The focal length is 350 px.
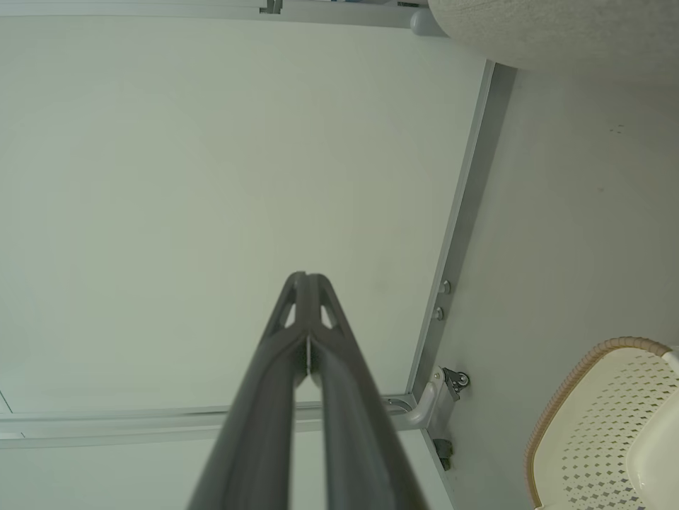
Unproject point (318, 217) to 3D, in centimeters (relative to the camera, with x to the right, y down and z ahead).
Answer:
(-4.4, -7.8, 73.8)

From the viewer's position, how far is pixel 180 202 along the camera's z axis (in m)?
0.666

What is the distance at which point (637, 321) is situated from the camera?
1.573 ft

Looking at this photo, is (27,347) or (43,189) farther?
(27,347)

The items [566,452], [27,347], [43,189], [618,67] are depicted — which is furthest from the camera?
[27,347]

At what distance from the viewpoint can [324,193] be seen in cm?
71.4

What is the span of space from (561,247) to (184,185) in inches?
26.56

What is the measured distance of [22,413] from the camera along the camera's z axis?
83.6 centimetres

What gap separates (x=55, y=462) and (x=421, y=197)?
1045mm

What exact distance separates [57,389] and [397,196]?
3.267 feet

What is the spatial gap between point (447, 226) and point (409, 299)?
0.203m

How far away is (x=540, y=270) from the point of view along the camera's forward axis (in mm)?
642

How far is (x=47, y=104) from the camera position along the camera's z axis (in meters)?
0.536

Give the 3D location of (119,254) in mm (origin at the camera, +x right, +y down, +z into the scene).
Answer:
(-470, 0, 687)

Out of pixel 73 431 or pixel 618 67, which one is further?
pixel 73 431

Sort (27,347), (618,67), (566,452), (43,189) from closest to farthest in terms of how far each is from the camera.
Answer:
(618,67), (566,452), (43,189), (27,347)

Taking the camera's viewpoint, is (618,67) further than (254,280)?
No

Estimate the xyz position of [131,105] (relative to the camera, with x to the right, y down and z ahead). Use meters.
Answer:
(-0.368, -0.266, 0.569)

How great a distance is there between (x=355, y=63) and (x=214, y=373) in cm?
79.2

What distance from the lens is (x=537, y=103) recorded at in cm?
64.3

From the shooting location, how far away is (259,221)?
71.6 cm

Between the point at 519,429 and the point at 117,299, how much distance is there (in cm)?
87.7

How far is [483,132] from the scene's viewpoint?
28.38 inches
